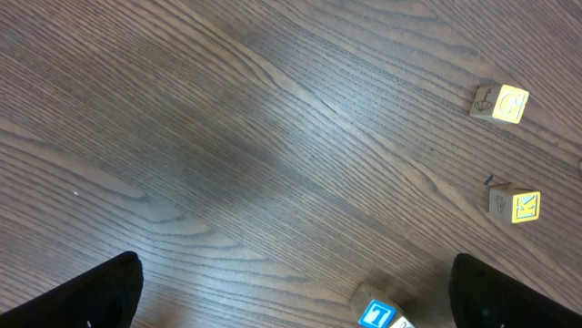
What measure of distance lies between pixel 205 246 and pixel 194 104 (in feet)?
0.45

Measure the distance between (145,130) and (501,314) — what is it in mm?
273

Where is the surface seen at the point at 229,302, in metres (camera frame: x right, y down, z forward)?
(-0.066, 0.143, 0.306)

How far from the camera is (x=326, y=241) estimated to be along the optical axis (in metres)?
0.31

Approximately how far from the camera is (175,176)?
273 millimetres

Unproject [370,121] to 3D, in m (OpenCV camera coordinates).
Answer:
(0.075, -0.042, 0.286)

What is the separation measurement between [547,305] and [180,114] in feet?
0.87

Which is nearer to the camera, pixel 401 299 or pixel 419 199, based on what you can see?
pixel 419 199

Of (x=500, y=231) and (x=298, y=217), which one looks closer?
(x=298, y=217)

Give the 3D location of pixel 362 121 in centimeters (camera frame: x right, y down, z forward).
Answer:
(6.7, -4.2, 28.5)

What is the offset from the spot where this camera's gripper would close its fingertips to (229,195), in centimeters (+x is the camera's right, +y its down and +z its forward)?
(-6.0, -0.5, 18.8)

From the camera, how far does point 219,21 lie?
0.25m

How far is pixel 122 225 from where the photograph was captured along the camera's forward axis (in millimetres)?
276

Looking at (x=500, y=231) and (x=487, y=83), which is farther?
(x=500, y=231)

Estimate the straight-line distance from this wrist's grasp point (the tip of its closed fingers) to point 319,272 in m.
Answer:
0.23

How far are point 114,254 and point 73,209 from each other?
2.20 inches

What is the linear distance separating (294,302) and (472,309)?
26.5cm

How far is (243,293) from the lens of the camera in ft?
1.00

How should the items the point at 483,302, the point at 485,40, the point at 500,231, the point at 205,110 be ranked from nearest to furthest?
the point at 483,302, the point at 205,110, the point at 485,40, the point at 500,231

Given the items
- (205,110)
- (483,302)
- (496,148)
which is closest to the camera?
(483,302)

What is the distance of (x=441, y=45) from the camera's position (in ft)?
0.92

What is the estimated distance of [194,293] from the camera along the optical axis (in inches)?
11.77

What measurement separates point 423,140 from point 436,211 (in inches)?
3.15

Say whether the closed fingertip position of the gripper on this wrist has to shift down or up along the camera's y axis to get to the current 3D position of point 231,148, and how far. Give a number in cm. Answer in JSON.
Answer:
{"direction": "up", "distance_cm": 4.9}

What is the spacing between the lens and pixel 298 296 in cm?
31.5

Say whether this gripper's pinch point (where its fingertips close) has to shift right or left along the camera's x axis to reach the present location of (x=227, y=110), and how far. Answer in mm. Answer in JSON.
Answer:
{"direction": "left", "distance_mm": 58}

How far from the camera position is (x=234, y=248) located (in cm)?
29.4
